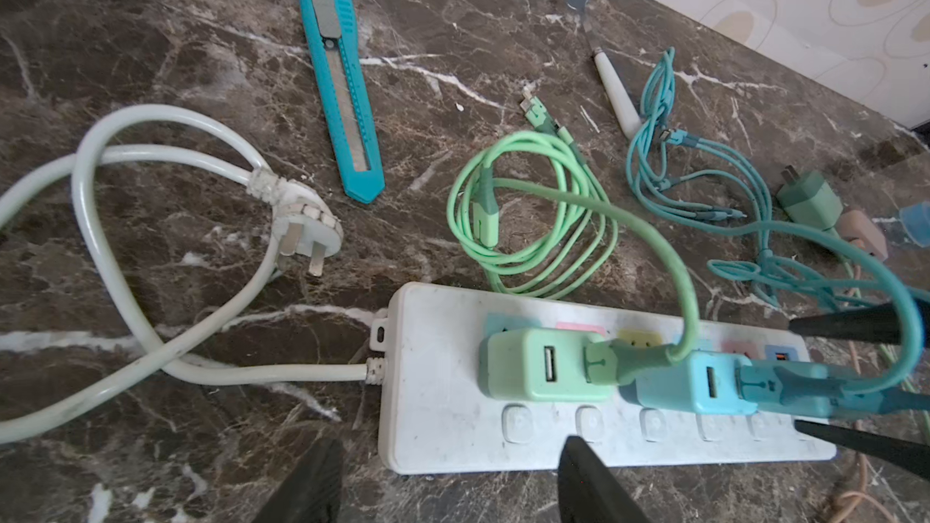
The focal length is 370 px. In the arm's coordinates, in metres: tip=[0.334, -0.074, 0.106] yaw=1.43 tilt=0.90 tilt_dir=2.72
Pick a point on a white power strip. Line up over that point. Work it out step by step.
White power strip: at (447, 429)
Where the gripper would land: (389, 444)
Gap right in the image ≈ 0.025 m
Gap up in the image ≈ 0.004 m
Image right, in the arm's axes = (cos(yaw), sin(yaw)) = (cos(1.43), sin(1.43)) = (0.140, 0.990)
Image up, in the arm's axes = (-sin(yaw), cos(yaw)) = (-0.990, 0.140)
Move = gap right * image right + gap up * image up = 0.025 * (0.140, 0.990) + 0.004 * (-0.990, 0.140) = (0.000, 0.025) m
New position = tip + move = (0.334, -0.074) + (0.000, 0.025) = (0.334, -0.049) m
Length of the move = sqrt(0.000^2 + 0.025^2) = 0.025 m
Lined up before moving (within 0.02 m)? 0.025 >= 0.02, so no
